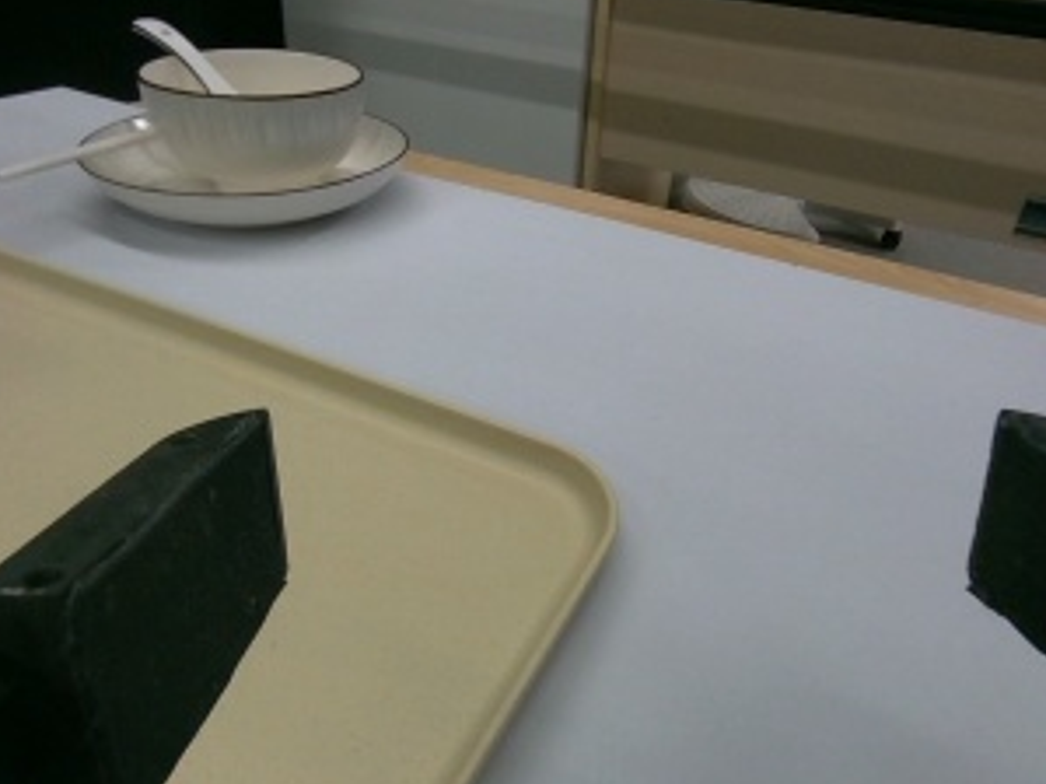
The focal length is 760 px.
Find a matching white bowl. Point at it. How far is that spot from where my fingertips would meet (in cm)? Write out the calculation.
Where the fingertips would meet: pixel (618, 435), depth: about 11.2 cm
Matching white bowl: pixel (274, 131), depth: about 37.9 cm
Ahead = object depth - fingertip depth = 37.9 - 11.2 = 26.7 cm
Right of the fingertips: about -15.1 cm
Down from the fingertips: about -13.7 cm
Straight-line distance = sqrt(ahead^2 + right^2 + down^2) = sqrt(26.7^2 + (-15.1)^2 + (-13.7)^2) = 33.6 cm
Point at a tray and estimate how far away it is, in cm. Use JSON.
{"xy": [5, 376], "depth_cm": 28.1}
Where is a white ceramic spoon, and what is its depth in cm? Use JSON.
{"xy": [155, 33], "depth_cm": 42.6}
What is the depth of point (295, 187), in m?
0.408
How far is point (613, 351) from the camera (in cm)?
33.0
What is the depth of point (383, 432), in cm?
26.9
